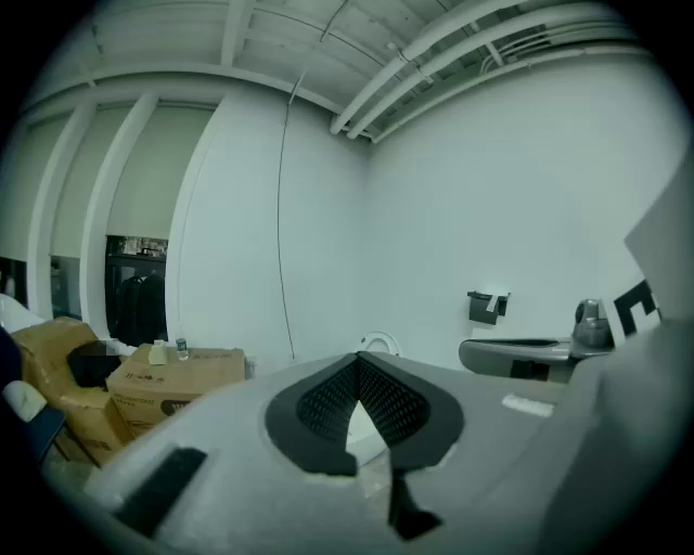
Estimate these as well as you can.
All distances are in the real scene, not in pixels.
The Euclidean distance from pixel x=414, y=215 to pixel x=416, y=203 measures 9 cm.
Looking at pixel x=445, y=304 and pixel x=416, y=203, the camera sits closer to pixel x=445, y=304.
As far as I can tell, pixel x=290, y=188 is 119 cm from the camera.
